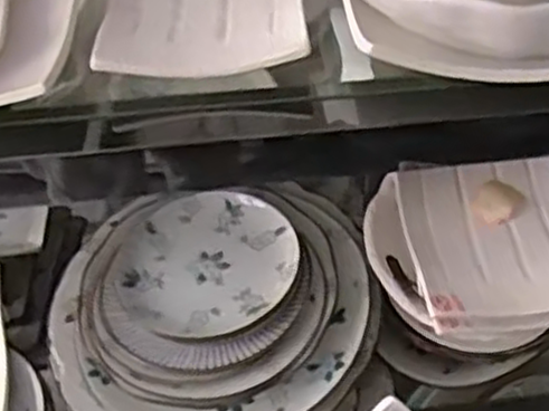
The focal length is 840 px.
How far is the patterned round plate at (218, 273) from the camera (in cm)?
70.0
